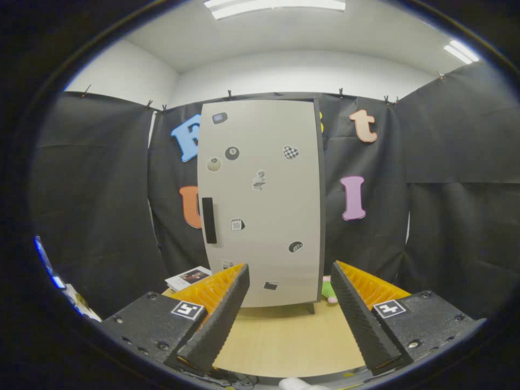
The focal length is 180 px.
A rope from the camera is just long enough to reach the booklet. Would it reach the black vertical handle too? yes
Suppose the lens is sharp at the distance of the booklet. Is the black vertical handle blurry from being behind the focus or in front of the focus? in front of the focus
